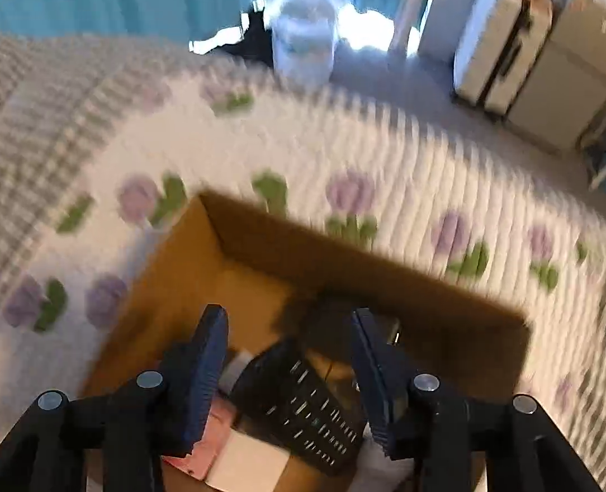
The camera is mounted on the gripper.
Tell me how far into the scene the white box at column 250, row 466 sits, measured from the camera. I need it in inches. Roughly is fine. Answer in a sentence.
From the viewpoint of this photo, the white box at column 250, row 466 is 8 inches away.
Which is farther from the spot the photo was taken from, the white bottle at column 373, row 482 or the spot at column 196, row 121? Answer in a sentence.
Between the spot at column 196, row 121 and the white bottle at column 373, row 482, the one that lies farther from the camera is the spot at column 196, row 121.
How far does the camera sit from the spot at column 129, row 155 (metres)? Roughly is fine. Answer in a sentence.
The spot at column 129, row 155 is at a depth of 0.30 metres.
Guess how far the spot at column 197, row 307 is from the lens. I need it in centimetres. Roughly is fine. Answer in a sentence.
The range from the camera to the spot at column 197, row 307 is 26 centimetres.
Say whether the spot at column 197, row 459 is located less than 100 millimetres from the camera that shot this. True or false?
False.
